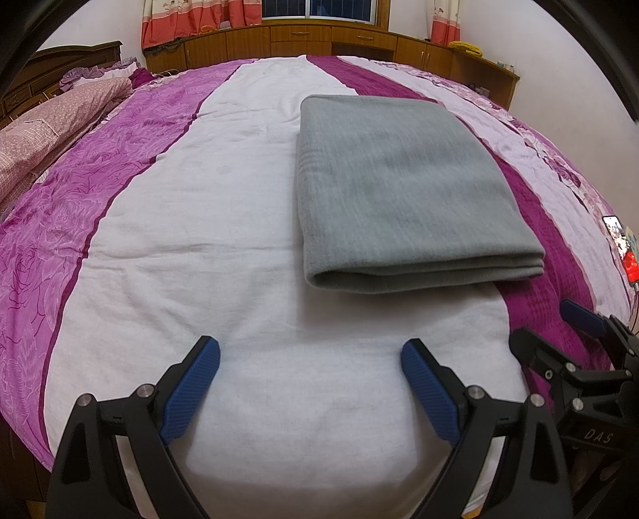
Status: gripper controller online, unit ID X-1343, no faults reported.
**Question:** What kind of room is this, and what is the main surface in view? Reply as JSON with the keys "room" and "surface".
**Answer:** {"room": "bedroom", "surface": "bed"}

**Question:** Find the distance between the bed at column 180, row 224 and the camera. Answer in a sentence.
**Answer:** It's roughly 14.2 centimeters from the lens.

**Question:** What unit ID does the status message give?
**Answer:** X-1343

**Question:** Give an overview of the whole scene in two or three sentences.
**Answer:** A wide-angle view looks across a bed covered in white and purple bedding, with a folded grey fabric item on top and pink pillows on the left. Wooden cabinets run along the far wall beneath a window with reddish-pink curtains. Black gripper jaws with blue pads reach in from the bottom, and another gripper is visible on the right.

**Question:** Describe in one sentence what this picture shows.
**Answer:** A folded grey cloth lies on a bed with a white and purple cover, with black and blue robot grippers in the foreground.

